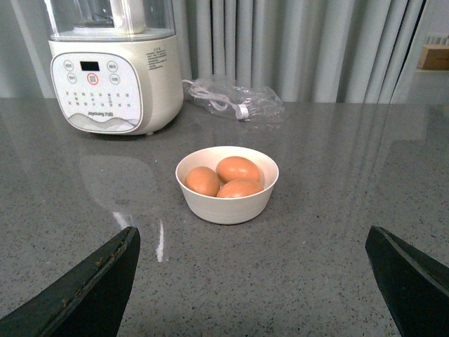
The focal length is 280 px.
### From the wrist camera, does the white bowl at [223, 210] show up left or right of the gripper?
To grasp the white bowl at [223, 210], the jaws have to slide left.

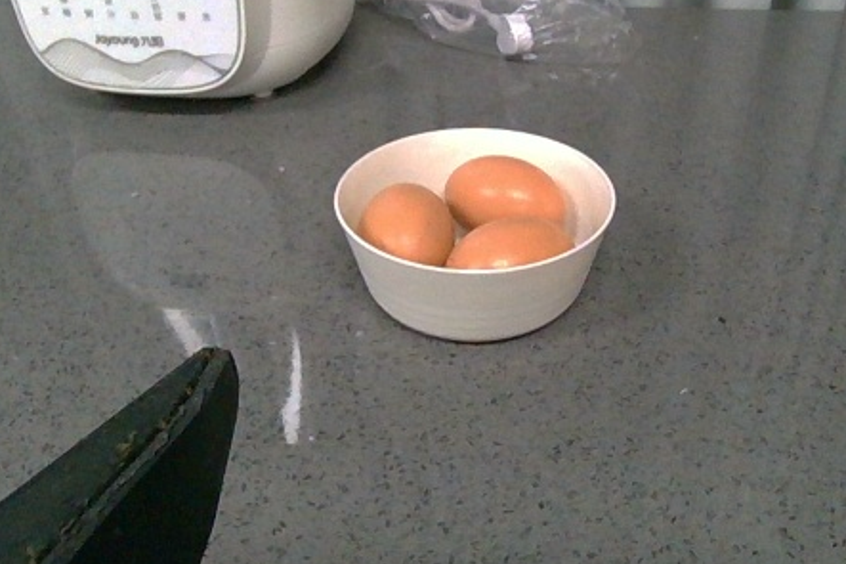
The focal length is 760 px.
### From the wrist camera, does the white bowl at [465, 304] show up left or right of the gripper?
To grasp the white bowl at [465, 304], the jaws have to slide left.

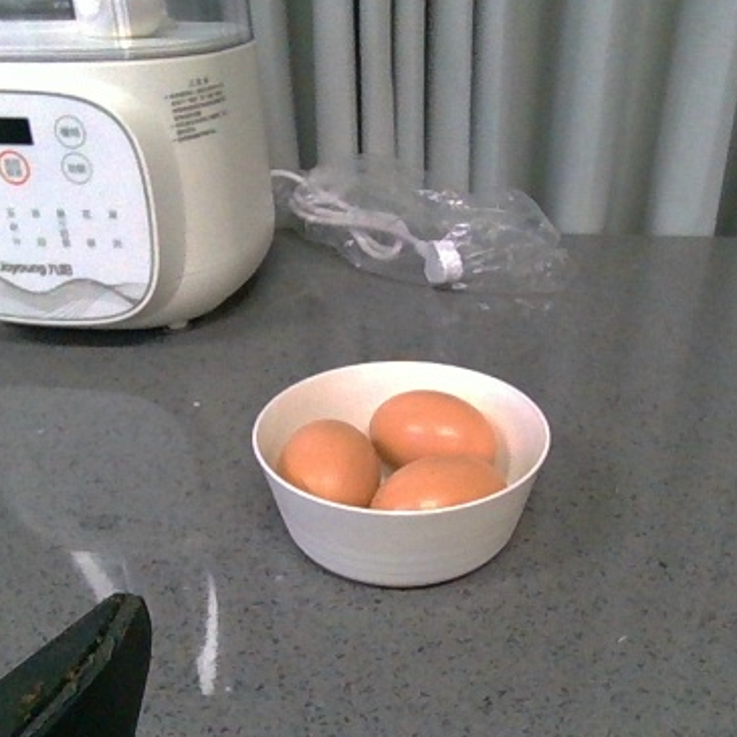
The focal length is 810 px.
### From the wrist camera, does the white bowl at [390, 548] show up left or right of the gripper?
To grasp the white bowl at [390, 548], the jaws have to slide left.

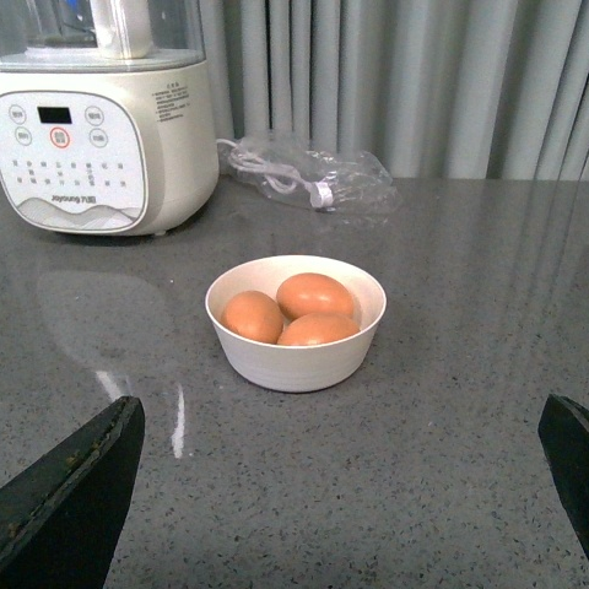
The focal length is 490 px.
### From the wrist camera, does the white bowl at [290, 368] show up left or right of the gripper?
To grasp the white bowl at [290, 368], the jaws have to slide left.

